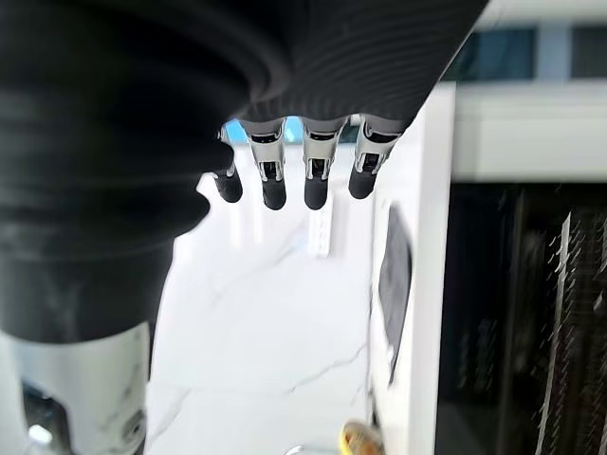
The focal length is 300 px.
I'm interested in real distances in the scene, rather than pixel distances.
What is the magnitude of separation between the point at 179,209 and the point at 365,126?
0.086 meters

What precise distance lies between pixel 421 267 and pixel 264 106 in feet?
1.379

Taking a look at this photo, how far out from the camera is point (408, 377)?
48.1cm

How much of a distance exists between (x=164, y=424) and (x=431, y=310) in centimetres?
119.9

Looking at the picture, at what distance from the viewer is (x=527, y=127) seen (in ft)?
1.421

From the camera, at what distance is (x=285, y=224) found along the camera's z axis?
40.87 inches

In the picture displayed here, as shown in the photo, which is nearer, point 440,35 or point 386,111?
point 440,35

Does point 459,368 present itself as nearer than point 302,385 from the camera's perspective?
Yes

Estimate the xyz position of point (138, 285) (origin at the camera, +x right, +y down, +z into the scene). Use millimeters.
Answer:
(-31, 9, 61)

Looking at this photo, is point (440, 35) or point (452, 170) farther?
point (452, 170)

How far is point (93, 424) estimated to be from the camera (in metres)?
0.061

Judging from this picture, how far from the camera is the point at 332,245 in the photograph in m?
0.994

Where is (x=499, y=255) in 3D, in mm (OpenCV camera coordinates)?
(318, 17, 452)

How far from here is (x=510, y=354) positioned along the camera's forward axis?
1.525 ft

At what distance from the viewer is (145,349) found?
7.0cm

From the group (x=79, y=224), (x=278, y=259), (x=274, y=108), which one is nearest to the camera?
(x=79, y=224)

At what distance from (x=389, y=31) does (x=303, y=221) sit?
0.966 metres

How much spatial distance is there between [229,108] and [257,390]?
3.977 feet

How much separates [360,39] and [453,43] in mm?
21

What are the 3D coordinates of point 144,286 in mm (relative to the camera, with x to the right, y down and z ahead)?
(-30, 9, 62)

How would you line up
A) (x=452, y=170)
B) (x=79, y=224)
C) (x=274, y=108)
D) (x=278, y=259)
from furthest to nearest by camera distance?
(x=278, y=259), (x=452, y=170), (x=274, y=108), (x=79, y=224)

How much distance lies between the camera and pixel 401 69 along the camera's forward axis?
6.9cm

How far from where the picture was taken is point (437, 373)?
1.480 feet
